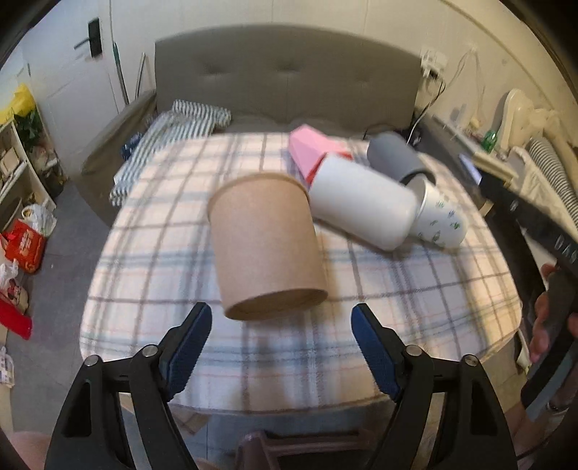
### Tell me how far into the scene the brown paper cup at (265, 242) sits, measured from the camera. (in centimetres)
13.2 cm

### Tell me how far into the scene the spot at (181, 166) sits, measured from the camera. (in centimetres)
29.4 cm

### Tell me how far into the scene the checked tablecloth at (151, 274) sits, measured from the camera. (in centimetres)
19.2 cm

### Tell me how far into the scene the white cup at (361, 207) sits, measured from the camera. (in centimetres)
19.2 cm

